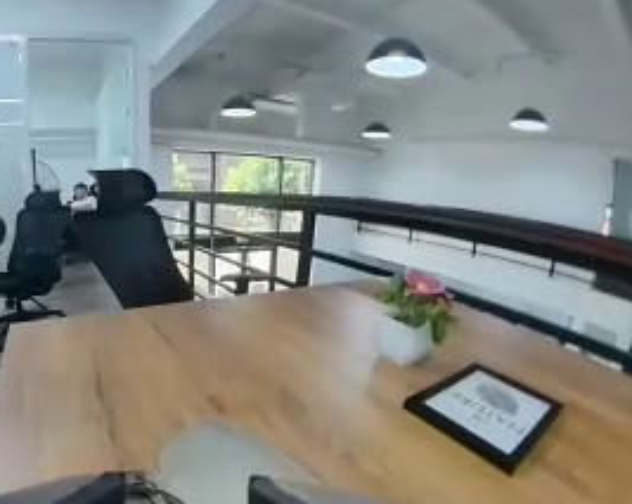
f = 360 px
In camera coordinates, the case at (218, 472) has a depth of 24 cm.
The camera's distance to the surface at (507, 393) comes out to 49 cm.
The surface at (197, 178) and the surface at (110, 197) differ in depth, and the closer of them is the surface at (110, 197).
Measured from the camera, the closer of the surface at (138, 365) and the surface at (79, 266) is the surface at (138, 365).
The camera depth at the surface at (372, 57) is 299 cm.
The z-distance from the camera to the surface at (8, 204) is 222 cm.
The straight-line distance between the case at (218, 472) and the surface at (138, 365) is 27 cm.
